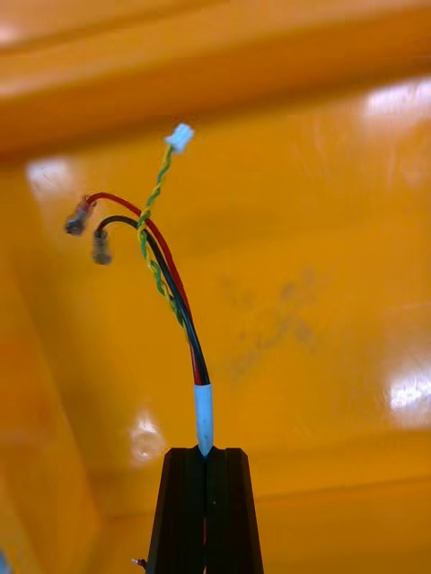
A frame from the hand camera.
Can you tell how far the spot at pixel (192,419) is from the camera?
The camera is 9.5 inches from the spot at pixel (192,419).
Depth reading at the spot at pixel (31,315)?
Its depth is about 8.8 inches.
What is the distance between the camera and the spot at pixel (401,136)?
7.5 inches from the camera.
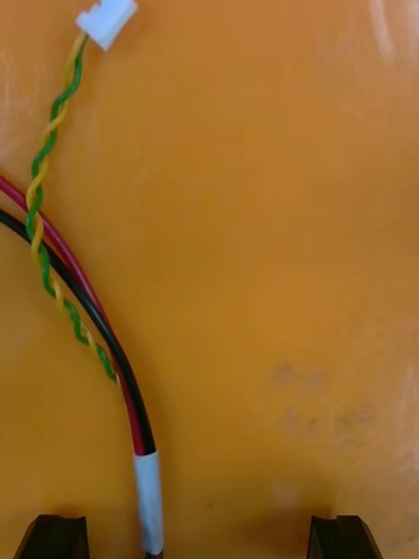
Can you tell how far the spot at pixel (332,45) is from the camera?
The camera is 3.1 inches from the spot at pixel (332,45).
Depth reading at the spot at pixel (103,270)?
Its depth is about 3.5 inches.
What is the distance between the camera and the spot at pixel (322,493)?
4.0 inches from the camera.
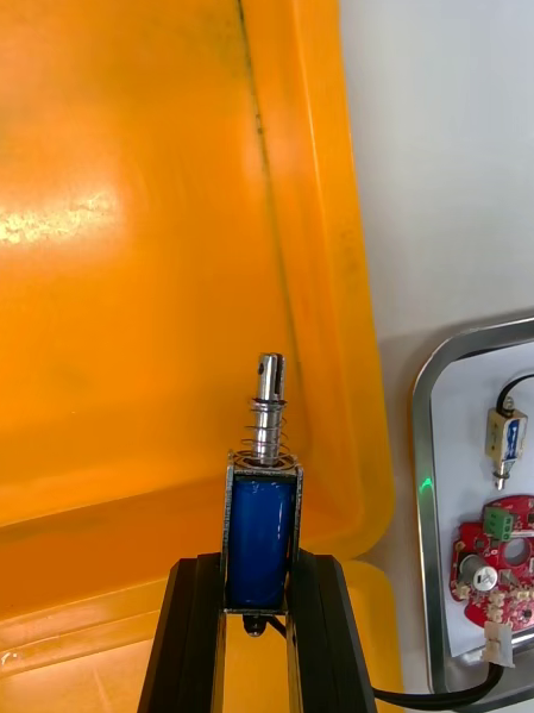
Can you tell how far the spot at pixel (146,174) is from the camera?
The camera is 8.6 inches from the spot at pixel (146,174).
Depth reading at the spot at pixel (70,37)?
Its depth is about 7.8 inches.
What is the distance between the camera and the spot at pixel (190,66)?
8.2 inches from the camera.
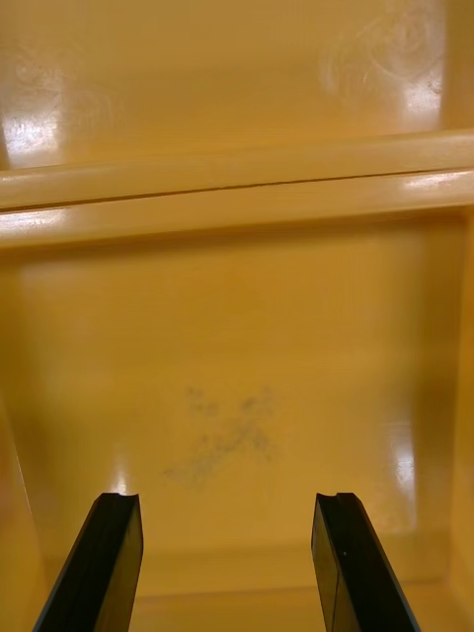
Can you tell how far the spot at pixel (37,557) is from the camera?
The camera is 11.1 inches from the spot at pixel (37,557).
Depth reading at the spot at pixel (269,437)?
Its depth is about 10.3 inches.
What is the distance between the camera and the spot at pixel (218,41)?
8.1 inches from the camera.
